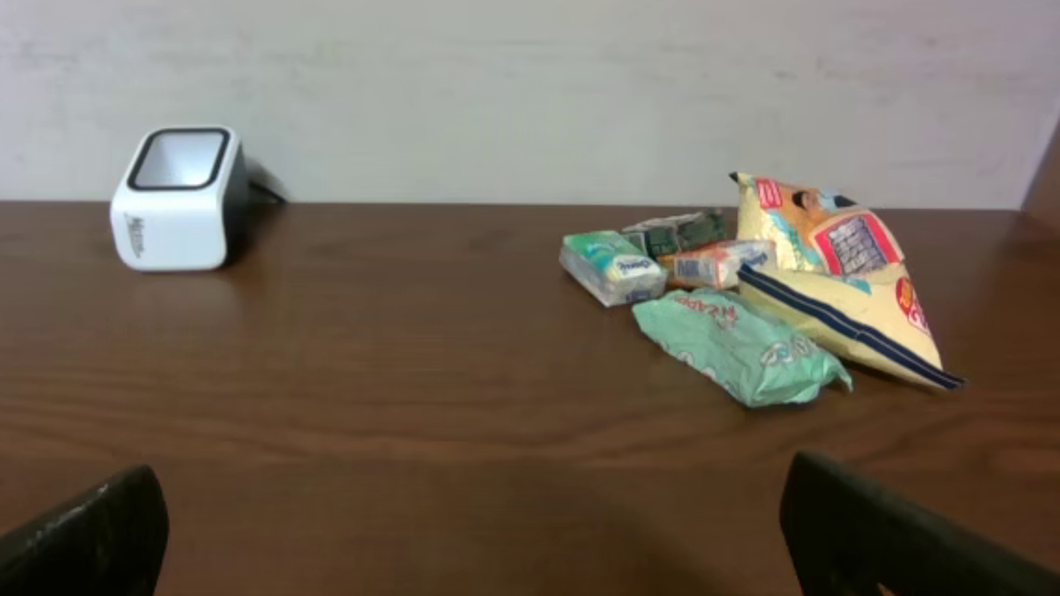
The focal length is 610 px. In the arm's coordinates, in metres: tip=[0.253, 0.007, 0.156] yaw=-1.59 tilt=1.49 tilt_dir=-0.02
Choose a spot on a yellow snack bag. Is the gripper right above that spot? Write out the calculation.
Yellow snack bag: at (856, 311)
Where the gripper would land: below the image
Error right in the image ≈ 0.227 m
Error up in the image ≈ 0.238 m
Image right, in the arm's axes = (cos(yaw), sin(yaw)) = (cos(-1.59), sin(-1.59)) = (-0.019, -1.000)
Image up, in the arm's axes = (-sin(yaw), cos(yaw)) = (1.000, -0.019)
Move = error right × image right + error up × image up = 0.227 × (-0.019, -1.000) + 0.238 × (1.000, -0.019) = (0.234, -0.232) m
Goal = tip + move = (0.253, 0.007) + (0.234, -0.232) = (0.487, -0.225) m
Distance to move = √(0.234² + (-0.232)²) = 0.330 m
Lined up (within 0.02 m)? 0.330 ≥ 0.02, so no
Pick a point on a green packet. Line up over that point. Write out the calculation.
Green packet: at (733, 343)
Where the gripper would land: below the image
Error right in the image ≈ 0.157 m
Error up in the image ≈ 0.234 m
Image right, in the arm's axes = (cos(yaw), sin(yaw)) = (cos(-1.59), sin(-1.59)) = (-0.019, -1.000)
Image up, in the arm's axes = (-sin(yaw), cos(yaw)) = (1.000, -0.019)
Move = error right × image right + error up × image up = 0.157 × (-0.019, -1.000) + 0.234 × (1.000, -0.019) = (0.231, -0.161) m
Goal = tip + move = (0.253, 0.007) + (0.231, -0.161) = (0.484, -0.154) m
Distance to move = √(0.231² + (-0.161)²) = 0.282 m
Lined up before the move (within 0.02 m)? 0.282 ≥ 0.02, so no
